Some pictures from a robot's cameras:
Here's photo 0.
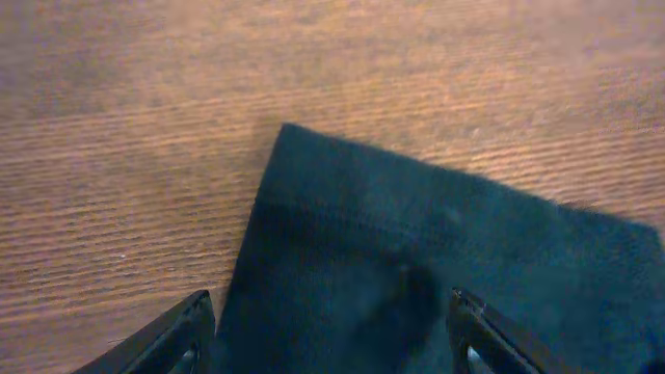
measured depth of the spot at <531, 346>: 6.2 cm
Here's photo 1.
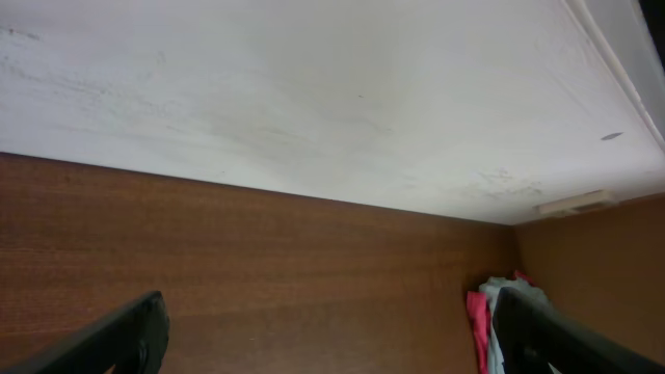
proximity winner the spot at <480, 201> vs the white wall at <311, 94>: the white wall at <311, 94>
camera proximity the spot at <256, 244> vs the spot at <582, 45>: the spot at <582, 45>
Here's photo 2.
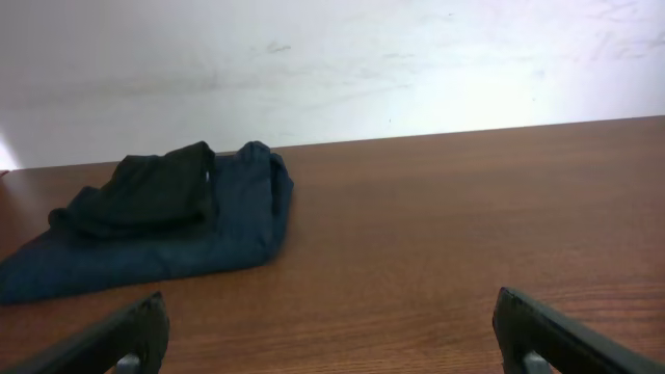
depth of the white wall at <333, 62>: 55.9 cm
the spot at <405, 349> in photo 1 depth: 53.7 cm
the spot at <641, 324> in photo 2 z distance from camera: 27.1 cm
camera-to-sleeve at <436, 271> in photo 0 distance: 10.8 cm
